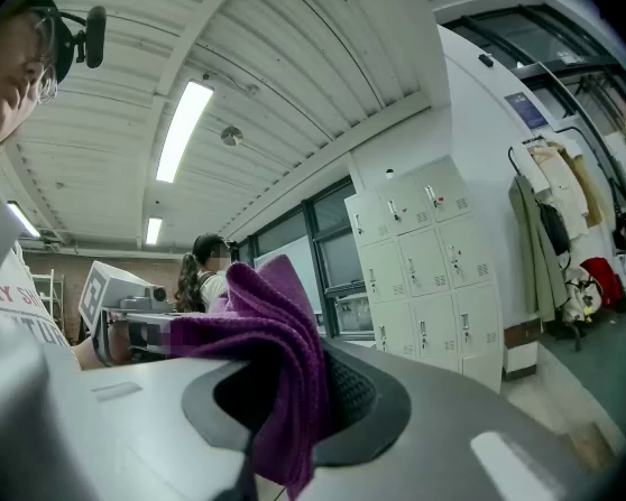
- the purple cloth seen at (272, 328) or the spot at pixel (327, 278) farther away: the spot at pixel (327, 278)
- the spot at pixel (146, 269) or the spot at pixel (440, 138) farther away: the spot at pixel (146, 269)
- the spot at pixel (290, 202) or the spot at pixel (213, 120) farther away: the spot at pixel (290, 202)
- the spot at pixel (269, 237) or the spot at pixel (436, 323) farther away: the spot at pixel (269, 237)
- straight-line distance the spot at pixel (269, 237) to the purple cloth seen at (272, 328): 357 centimetres
- the spot at pixel (440, 138) to the spot at pixel (290, 202) dist: 232 centimetres
